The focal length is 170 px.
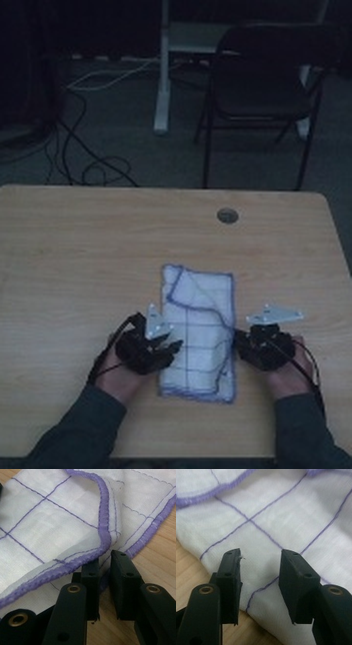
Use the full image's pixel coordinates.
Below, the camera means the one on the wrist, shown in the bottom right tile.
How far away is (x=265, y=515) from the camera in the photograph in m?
0.144

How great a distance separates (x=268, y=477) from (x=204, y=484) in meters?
0.063

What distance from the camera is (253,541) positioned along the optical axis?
13.0cm

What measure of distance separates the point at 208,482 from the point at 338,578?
13.1 centimetres

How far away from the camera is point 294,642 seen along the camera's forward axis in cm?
8.3

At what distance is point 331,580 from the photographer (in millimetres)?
107

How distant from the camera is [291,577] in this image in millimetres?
81

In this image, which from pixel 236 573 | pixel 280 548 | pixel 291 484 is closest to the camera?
pixel 236 573

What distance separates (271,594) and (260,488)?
10.6 centimetres

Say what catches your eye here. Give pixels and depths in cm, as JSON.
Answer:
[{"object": "cloth", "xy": [312, 523], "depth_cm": 14.2}]

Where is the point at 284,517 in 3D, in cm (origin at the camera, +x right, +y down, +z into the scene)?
(1.6, -3.3, 14.4)

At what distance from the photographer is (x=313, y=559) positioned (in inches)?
4.94

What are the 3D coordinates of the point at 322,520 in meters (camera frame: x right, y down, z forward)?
(0.047, -0.030, 0.145)

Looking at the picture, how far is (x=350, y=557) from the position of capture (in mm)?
129

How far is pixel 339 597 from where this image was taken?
6.6 cm

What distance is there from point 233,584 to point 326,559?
0.080m

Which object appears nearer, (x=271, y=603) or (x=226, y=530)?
(x=271, y=603)

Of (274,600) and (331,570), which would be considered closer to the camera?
(274,600)
